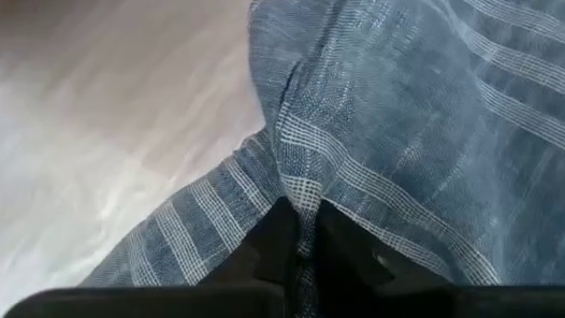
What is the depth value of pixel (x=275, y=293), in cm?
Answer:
Roughly 3.7 cm
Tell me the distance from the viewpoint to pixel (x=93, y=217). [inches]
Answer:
Roughly 5.9 in
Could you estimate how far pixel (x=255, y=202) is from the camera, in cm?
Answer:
Roughly 12.3 cm
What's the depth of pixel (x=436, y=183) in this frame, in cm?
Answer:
Roughly 12.4 cm
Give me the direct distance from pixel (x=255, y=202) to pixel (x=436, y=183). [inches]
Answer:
Roughly 2.5 in
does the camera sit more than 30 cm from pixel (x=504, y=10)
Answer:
No
